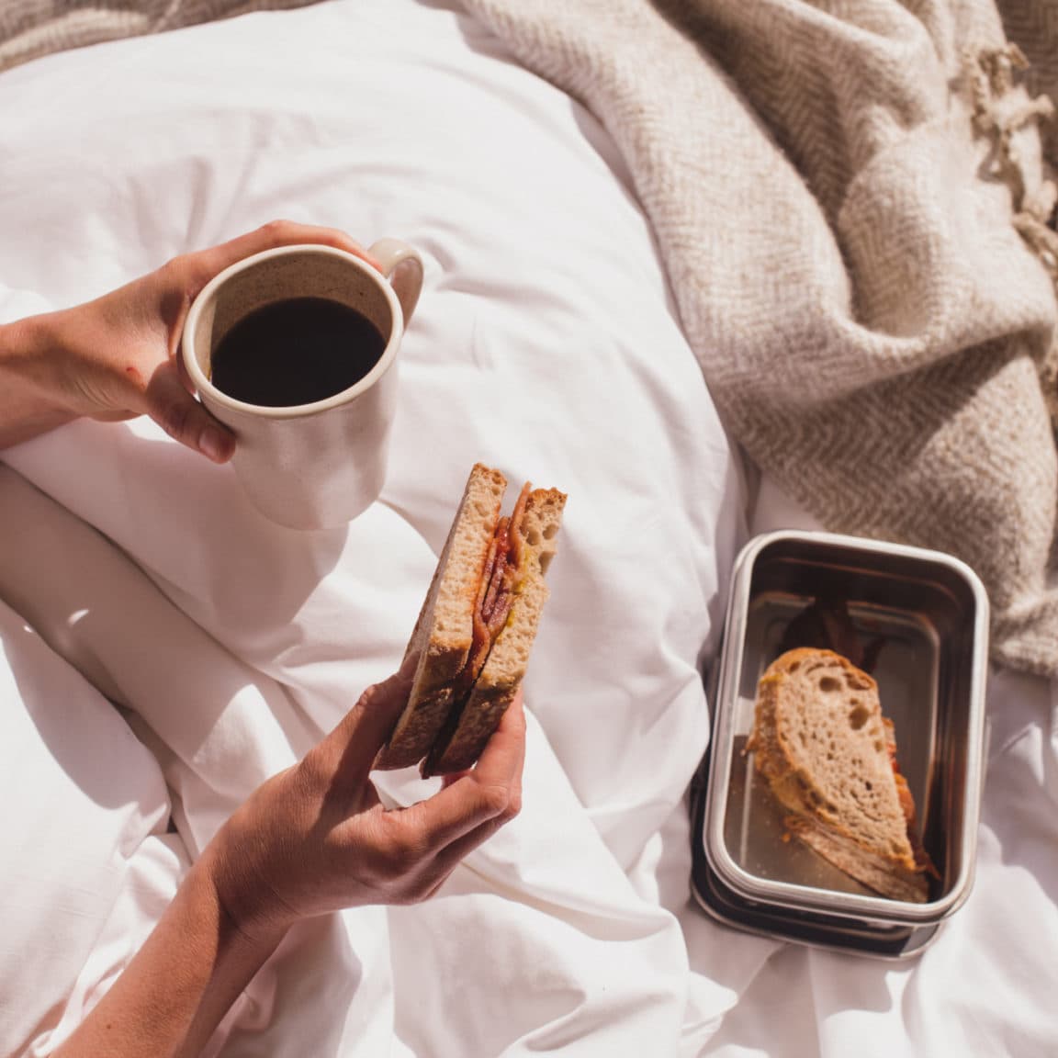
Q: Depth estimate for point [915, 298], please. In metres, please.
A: 0.763
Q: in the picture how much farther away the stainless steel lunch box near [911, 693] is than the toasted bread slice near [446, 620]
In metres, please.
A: 0.280
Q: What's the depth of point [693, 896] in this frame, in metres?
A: 0.776
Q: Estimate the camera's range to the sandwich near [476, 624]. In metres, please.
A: 0.552
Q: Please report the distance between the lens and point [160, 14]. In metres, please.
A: 0.829
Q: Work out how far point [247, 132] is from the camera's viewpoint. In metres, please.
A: 0.745
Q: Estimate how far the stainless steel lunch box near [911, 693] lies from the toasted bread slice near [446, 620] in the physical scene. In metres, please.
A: 0.366
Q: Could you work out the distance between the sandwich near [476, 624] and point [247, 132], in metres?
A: 0.317
